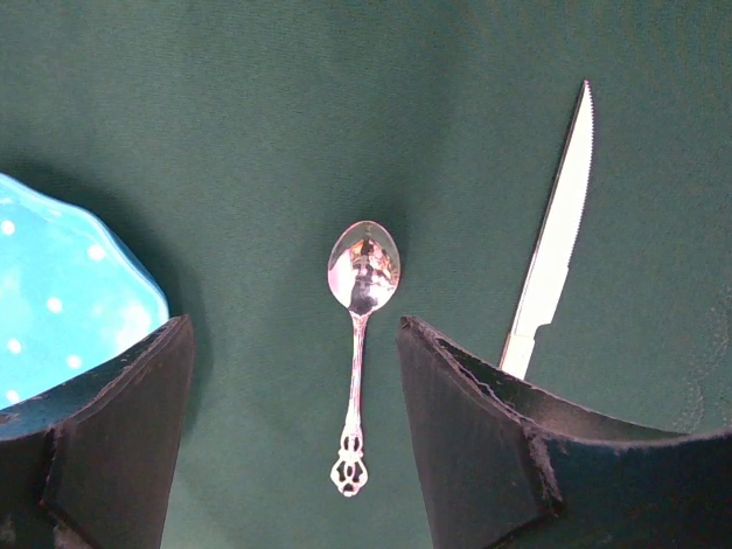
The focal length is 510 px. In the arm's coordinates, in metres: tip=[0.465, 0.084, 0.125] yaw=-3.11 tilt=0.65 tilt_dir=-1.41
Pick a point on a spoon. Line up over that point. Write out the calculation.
Spoon: pixel (362, 268)
Spot straight below the gripper: (317, 252)
Error right in the picture ≈ 0.022 m
Error up in the picture ≈ -0.004 m
Picture right, in the arm's axes = (cos(yaw), sin(yaw)) = (cos(-3.11), sin(-3.11)) = (-1.000, -0.032)
Picture up, in the arm's axes = (-sin(yaw), cos(yaw)) = (0.032, -1.000)
Move = error right · picture right + error up · picture up = 0.022 · (-1.000, -0.032) + (-0.004) · (0.032, -1.000) = (-0.022, 0.003) m
New position = tip + move = (0.465, 0.084) + (-0.022, 0.003) = (0.443, 0.087) m
Distance to move = √((-0.022)² + 0.003²) = 0.022 m
Lined up to begin with (within 0.02 m)? 0.022 ≥ 0.02, so no
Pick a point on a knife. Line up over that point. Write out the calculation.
Knife: pixel (565, 209)
Spot straight below the gripper: (317, 252)
Error right in the picture ≈ 0.116 m
Error up in the picture ≈ 0.023 m
Picture right, in the arm's axes = (cos(yaw), sin(yaw)) = (cos(-3.11), sin(-3.11)) = (-1.000, -0.032)
Picture up, in the arm's axes = (-sin(yaw), cos(yaw)) = (0.032, -1.000)
Move = error right · picture right + error up · picture up = 0.116 · (-1.000, -0.032) + 0.023 · (0.032, -1.000) = (-0.115, -0.027) m
New position = tip + move = (0.465, 0.084) + (-0.115, -0.027) = (0.350, 0.057) m
Distance to move = √((-0.115)² + (-0.027)²) = 0.118 m
Lined up to begin with (within 0.02 m)? 0.118 ≥ 0.02, so no
